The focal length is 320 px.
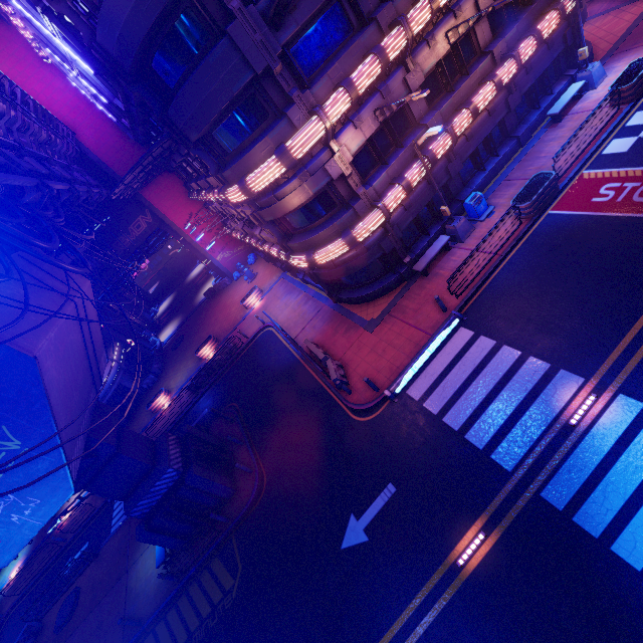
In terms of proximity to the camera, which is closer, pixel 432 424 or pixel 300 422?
pixel 432 424

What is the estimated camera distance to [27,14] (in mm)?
14406

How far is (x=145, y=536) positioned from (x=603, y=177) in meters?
26.4

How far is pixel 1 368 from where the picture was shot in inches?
342

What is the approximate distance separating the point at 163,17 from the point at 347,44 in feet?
22.6

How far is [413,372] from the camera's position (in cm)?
1425

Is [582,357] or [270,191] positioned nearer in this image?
[582,357]

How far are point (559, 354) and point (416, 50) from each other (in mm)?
13990

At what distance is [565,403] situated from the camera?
10094mm

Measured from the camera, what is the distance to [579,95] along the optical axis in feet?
58.9

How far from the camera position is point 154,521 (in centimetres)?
1519

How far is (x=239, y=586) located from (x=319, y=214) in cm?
1691

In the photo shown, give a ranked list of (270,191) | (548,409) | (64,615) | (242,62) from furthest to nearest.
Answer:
(64,615)
(270,191)
(242,62)
(548,409)

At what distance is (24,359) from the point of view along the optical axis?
8852mm

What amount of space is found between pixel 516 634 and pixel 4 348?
1498cm

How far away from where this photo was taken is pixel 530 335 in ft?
39.5

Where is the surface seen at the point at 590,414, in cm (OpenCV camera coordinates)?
(797, 276, 954)

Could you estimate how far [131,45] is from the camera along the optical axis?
1133 centimetres

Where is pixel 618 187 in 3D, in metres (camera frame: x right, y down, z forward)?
(12.42, -5.61, 13.45)

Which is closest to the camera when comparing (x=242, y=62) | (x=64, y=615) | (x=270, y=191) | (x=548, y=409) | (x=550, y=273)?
(x=548, y=409)

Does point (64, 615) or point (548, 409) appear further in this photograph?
point (64, 615)

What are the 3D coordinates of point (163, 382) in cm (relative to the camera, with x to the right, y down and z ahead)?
(-1586, 609, 3222)

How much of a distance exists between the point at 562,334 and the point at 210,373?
23.6 meters
